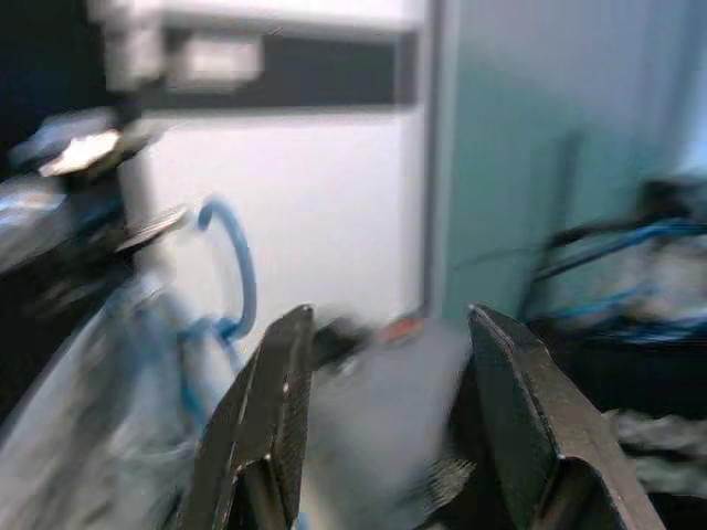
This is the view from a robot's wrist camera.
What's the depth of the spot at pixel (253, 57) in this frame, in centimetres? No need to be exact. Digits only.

96

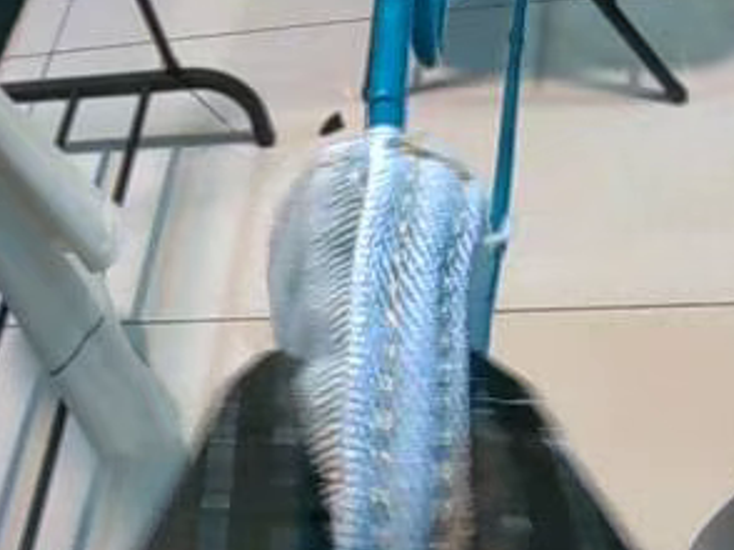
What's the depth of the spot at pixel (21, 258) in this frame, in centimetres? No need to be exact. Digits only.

81

